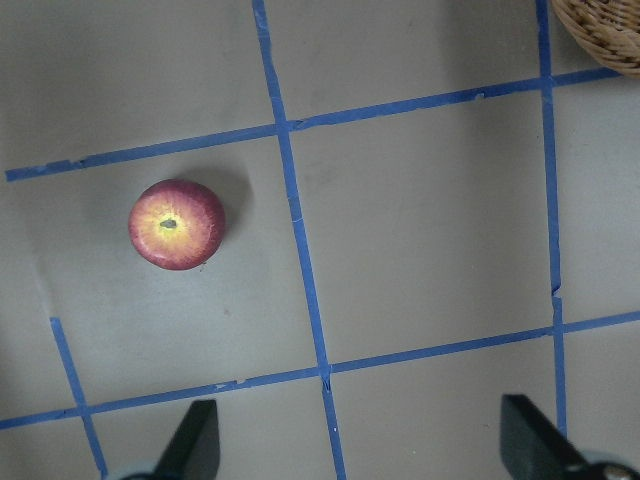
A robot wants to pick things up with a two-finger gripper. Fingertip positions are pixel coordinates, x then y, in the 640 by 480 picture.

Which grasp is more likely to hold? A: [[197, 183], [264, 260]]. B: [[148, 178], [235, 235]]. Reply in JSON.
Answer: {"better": "B", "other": "finger_hits_object"}

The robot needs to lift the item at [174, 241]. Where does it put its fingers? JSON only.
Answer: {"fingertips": [[147, 179], [216, 261]]}

